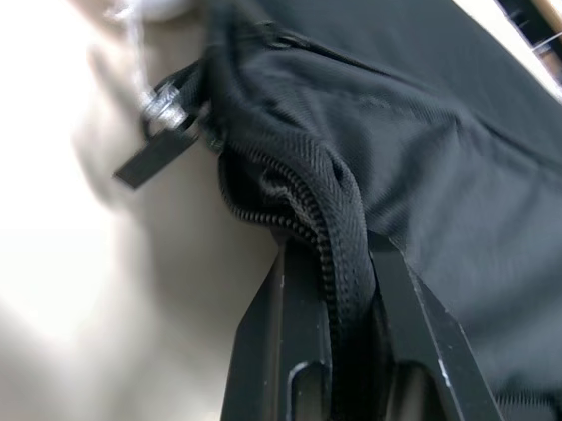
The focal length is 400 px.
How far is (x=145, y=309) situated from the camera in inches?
4.19

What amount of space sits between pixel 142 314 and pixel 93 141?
2.15 inches

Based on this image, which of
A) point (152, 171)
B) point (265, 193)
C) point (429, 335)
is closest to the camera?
point (429, 335)

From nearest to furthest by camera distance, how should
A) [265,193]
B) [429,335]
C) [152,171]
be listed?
[429,335] < [265,193] < [152,171]

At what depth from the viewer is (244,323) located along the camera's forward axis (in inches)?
2.48

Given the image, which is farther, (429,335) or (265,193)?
(265,193)

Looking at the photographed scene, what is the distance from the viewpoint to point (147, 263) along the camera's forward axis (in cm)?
11.2

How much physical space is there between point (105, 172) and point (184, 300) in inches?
1.76

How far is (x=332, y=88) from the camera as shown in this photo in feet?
0.408

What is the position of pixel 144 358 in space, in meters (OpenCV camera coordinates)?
(-0.035, 0.038, 0.101)

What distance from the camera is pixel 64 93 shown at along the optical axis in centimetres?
12.3

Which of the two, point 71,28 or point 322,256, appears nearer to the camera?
point 322,256

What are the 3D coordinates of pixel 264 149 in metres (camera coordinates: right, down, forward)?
(-0.003, -0.013, 0.081)

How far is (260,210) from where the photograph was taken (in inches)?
3.27

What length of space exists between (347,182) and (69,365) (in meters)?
0.078

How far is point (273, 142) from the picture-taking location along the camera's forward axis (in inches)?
3.20

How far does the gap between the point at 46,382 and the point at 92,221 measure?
0.041m

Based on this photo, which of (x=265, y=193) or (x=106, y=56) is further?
(x=106, y=56)

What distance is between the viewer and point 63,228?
10.6 centimetres

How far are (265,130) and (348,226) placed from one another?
31mm

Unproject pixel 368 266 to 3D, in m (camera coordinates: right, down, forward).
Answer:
(0.015, 0.010, 0.069)

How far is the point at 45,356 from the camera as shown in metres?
0.093

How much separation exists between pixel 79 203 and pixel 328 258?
0.078m
